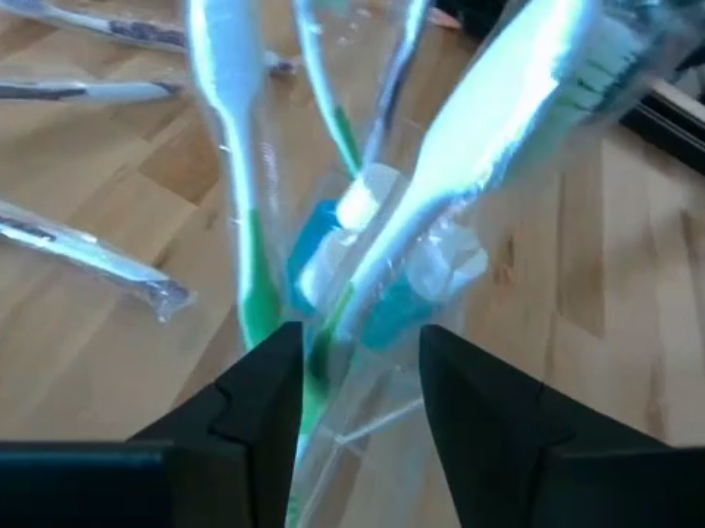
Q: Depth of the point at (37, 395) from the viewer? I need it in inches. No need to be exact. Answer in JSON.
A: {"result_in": 7}
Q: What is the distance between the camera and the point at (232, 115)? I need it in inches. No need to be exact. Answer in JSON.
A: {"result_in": 4}
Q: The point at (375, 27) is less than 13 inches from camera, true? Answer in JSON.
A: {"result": false}
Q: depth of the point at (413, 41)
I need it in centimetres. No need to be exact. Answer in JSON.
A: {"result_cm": 20}
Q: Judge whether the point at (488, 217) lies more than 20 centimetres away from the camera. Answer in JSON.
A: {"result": true}
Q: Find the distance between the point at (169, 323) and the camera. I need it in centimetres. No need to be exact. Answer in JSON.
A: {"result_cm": 21}
